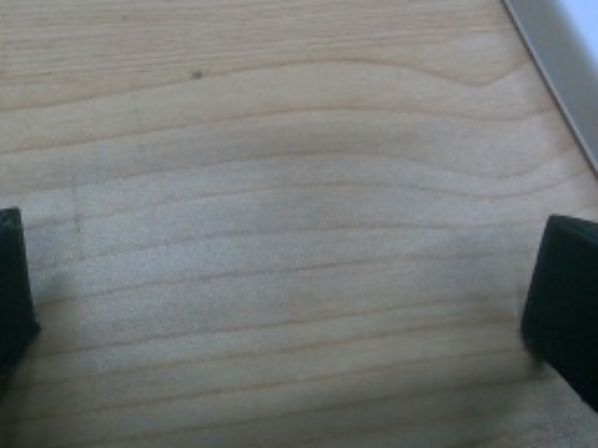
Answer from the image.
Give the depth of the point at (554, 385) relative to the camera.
9.9 cm
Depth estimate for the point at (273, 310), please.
9.8 cm
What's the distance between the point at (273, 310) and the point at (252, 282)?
0.7 cm
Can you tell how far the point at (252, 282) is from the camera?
9.9 cm
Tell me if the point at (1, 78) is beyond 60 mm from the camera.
yes
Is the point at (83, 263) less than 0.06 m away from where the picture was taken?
no
